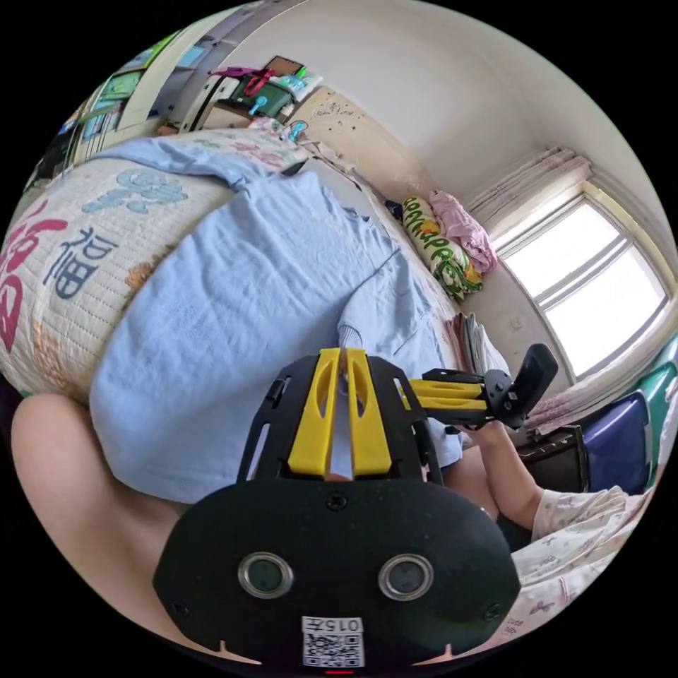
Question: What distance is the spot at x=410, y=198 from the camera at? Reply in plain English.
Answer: The depth of the spot at x=410, y=198 is 2.5 m.

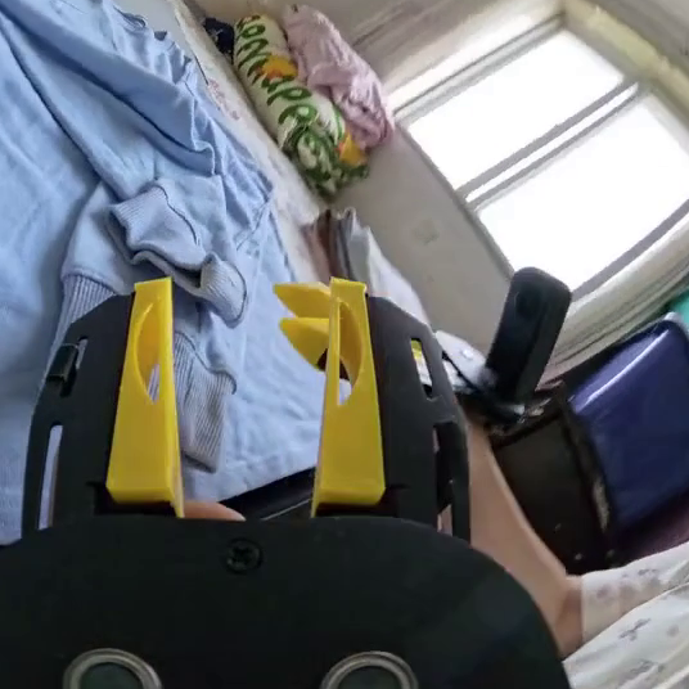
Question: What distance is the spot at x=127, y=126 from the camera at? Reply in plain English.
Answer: The depth of the spot at x=127, y=126 is 0.4 m.

